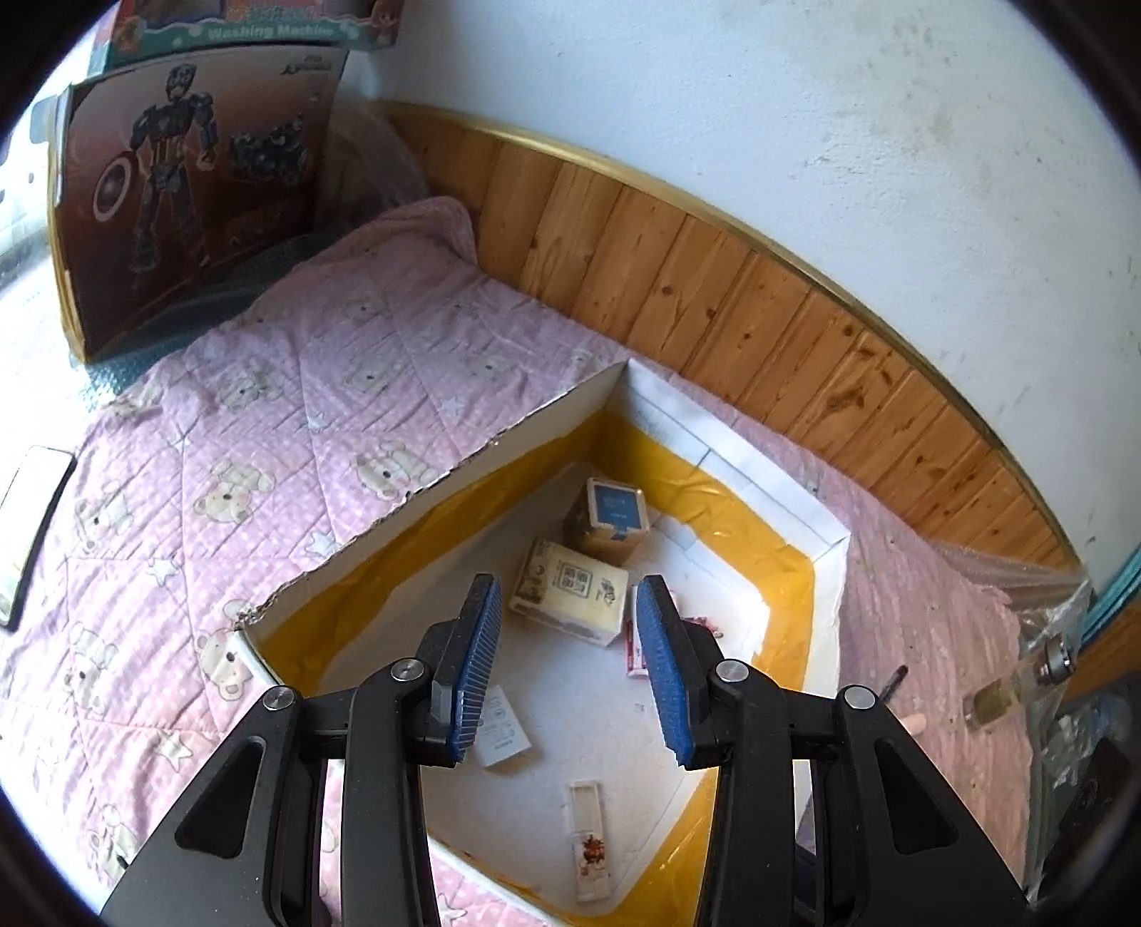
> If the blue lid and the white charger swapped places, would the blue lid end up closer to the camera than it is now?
yes
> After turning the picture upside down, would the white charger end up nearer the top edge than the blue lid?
yes
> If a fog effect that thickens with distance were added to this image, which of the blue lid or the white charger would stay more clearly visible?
the white charger
